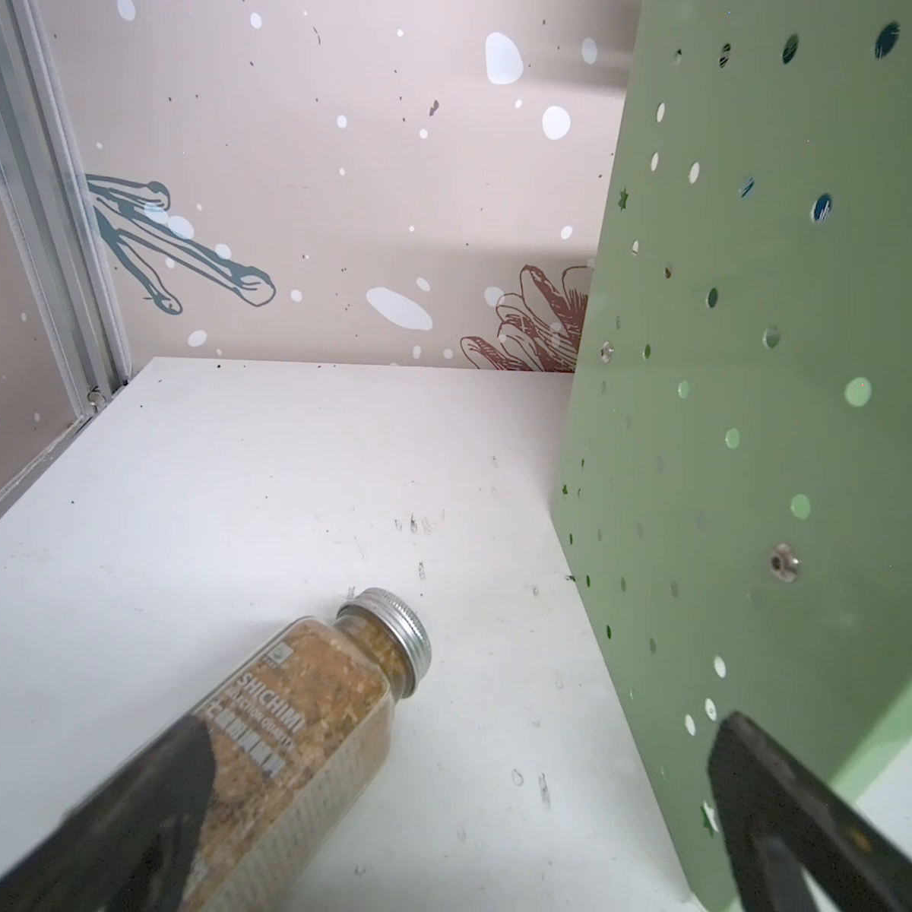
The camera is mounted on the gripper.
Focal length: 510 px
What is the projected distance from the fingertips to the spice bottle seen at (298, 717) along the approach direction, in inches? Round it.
Roughly 2 in.
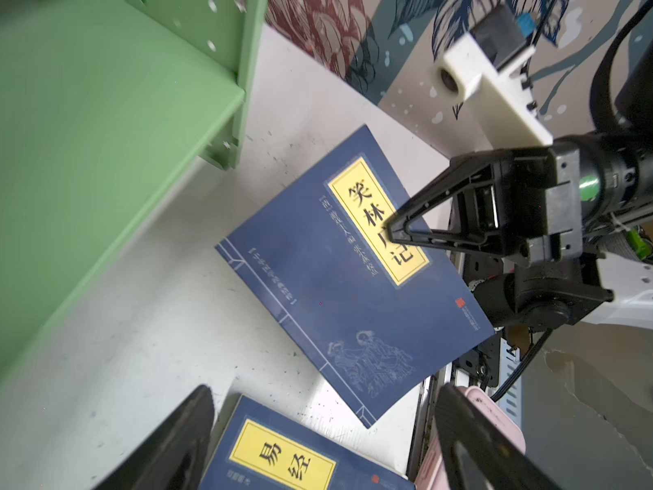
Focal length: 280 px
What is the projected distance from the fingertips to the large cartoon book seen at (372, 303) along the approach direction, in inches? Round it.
Roughly 4 in.
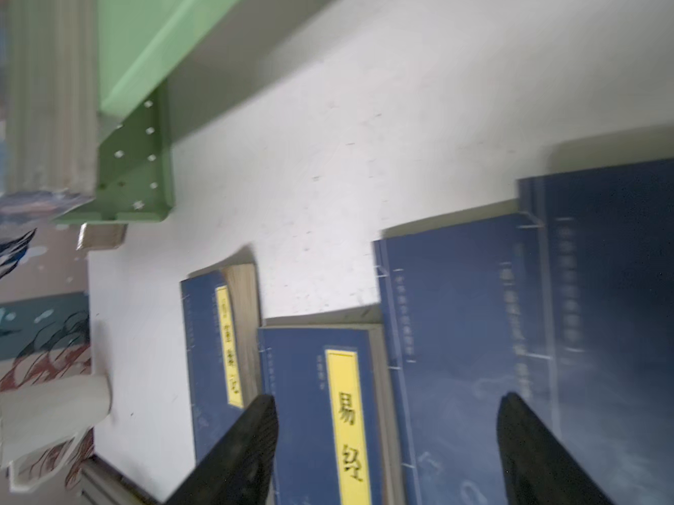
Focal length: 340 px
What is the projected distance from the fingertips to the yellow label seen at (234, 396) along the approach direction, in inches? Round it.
Roughly 5 in.
